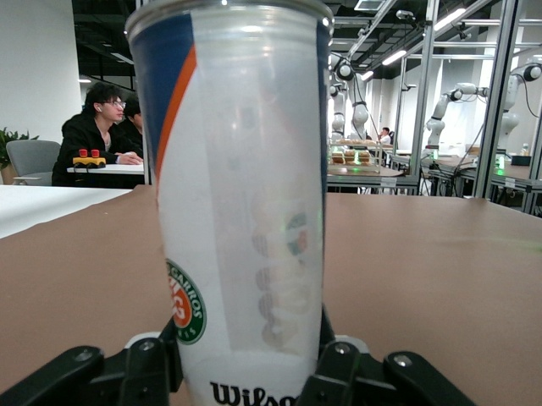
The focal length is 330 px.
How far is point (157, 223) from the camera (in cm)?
71.1
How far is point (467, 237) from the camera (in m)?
0.67
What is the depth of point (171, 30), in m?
0.08
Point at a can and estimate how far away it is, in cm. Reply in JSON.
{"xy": [232, 74], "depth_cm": 8.5}
